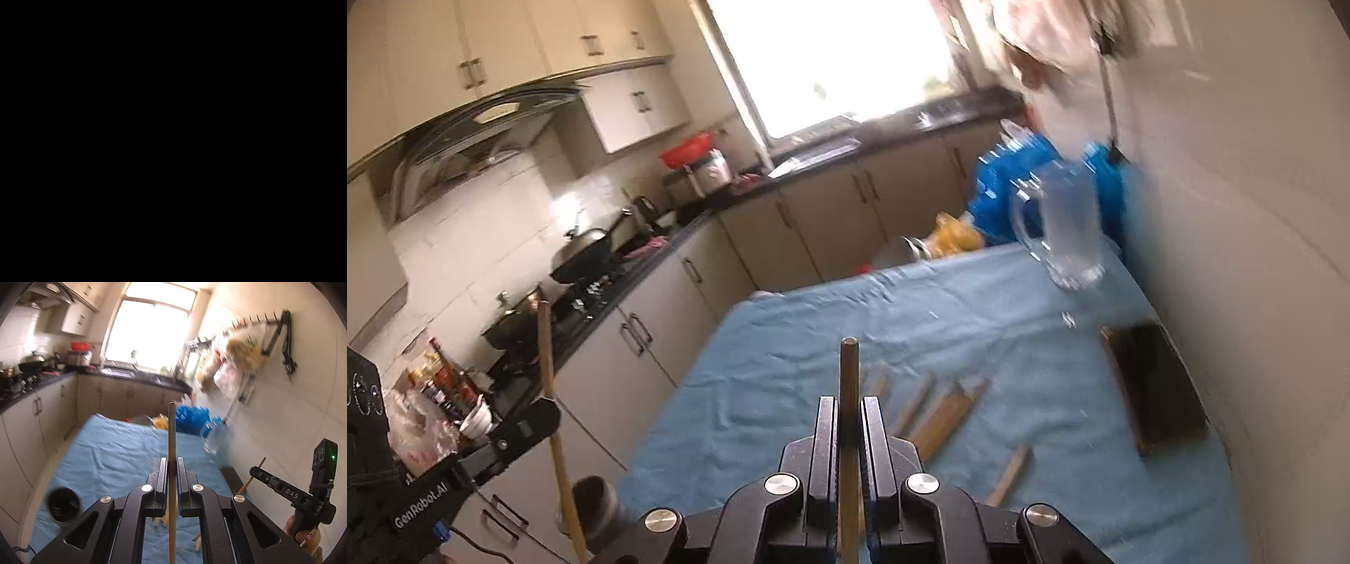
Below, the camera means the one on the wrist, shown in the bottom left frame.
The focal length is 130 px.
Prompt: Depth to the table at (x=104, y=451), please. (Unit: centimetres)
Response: The range from the camera to the table at (x=104, y=451) is 43.1 cm.

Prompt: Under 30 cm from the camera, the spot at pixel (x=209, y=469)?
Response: no

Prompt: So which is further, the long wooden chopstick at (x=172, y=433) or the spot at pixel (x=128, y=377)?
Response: In terms of distance to the camera, between the long wooden chopstick at (x=172, y=433) and the spot at pixel (x=128, y=377) the larger belongs to the spot at pixel (x=128, y=377).

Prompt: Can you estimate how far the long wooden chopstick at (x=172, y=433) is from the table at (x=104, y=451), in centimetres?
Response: The table at (x=104, y=451) and the long wooden chopstick at (x=172, y=433) are 40.5 cm apart.

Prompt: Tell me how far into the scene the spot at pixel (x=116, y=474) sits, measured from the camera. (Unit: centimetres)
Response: In camera coordinates, the spot at pixel (x=116, y=474) has a depth of 36.8 cm.

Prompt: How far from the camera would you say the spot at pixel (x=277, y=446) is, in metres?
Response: The range from the camera to the spot at pixel (x=277, y=446) is 0.460 m.

